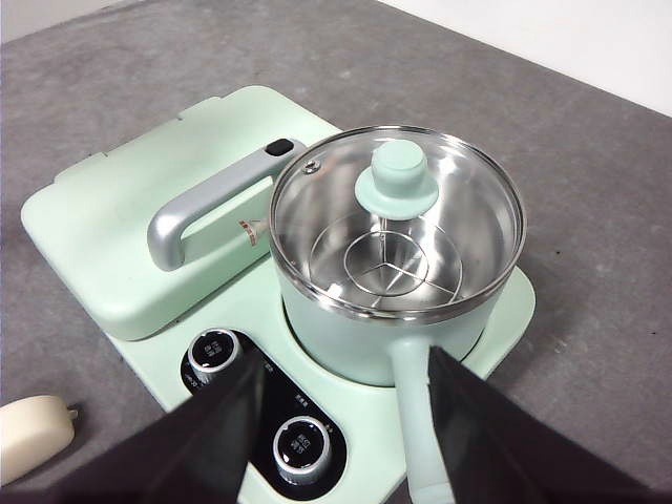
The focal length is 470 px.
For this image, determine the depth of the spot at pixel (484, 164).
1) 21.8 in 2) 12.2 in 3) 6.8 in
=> 2
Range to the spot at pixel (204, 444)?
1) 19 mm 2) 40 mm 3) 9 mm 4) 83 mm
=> 4
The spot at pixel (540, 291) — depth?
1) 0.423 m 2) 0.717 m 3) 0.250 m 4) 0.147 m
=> 1
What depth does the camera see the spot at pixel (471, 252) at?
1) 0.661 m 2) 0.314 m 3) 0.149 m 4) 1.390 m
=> 2
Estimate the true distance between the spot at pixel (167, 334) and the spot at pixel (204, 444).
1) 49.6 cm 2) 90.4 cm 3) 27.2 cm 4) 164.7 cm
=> 3
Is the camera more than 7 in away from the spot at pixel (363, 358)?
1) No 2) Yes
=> 2
